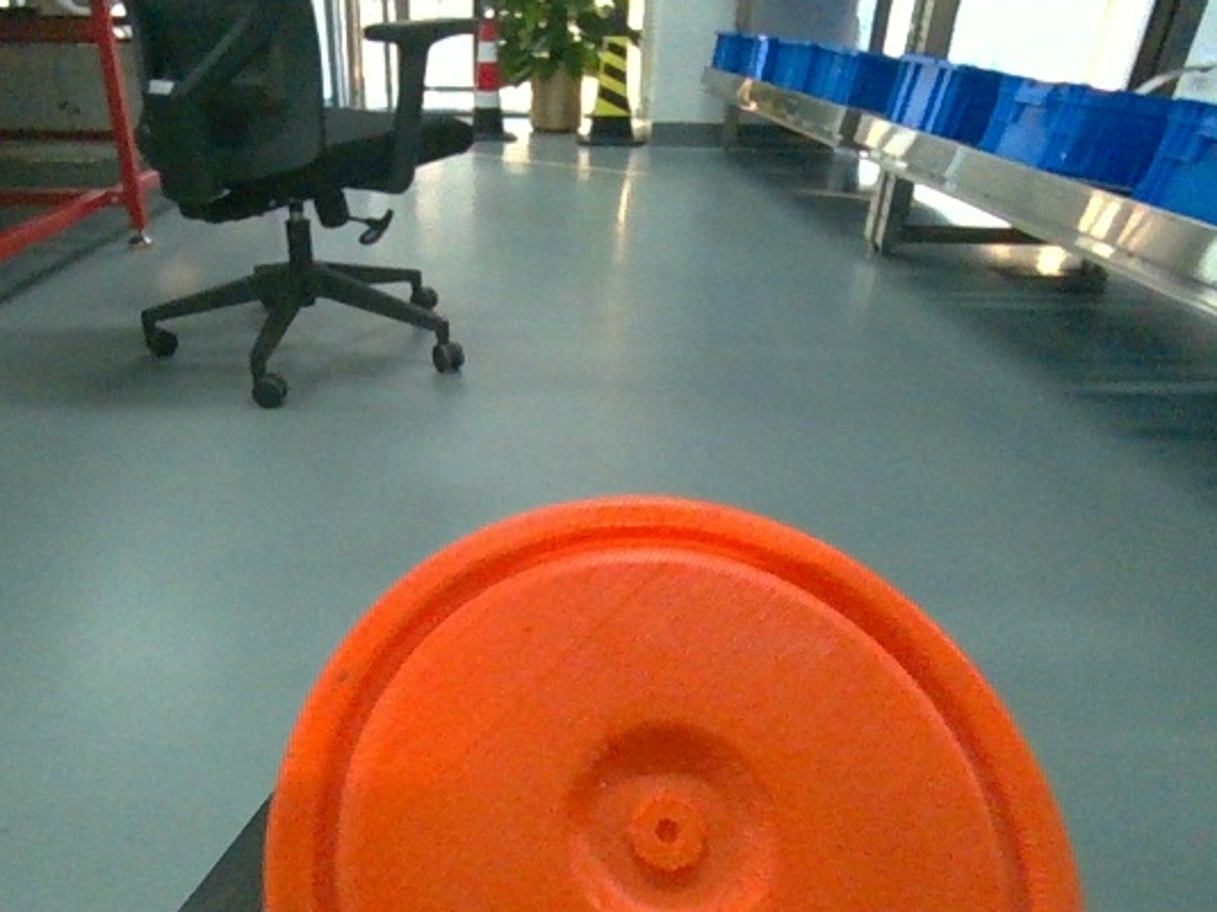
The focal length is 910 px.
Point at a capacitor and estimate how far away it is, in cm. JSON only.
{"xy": [671, 748], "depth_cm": 6.4}
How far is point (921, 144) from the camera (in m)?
2.052
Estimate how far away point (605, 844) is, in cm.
6.4
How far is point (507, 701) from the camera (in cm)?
6.4
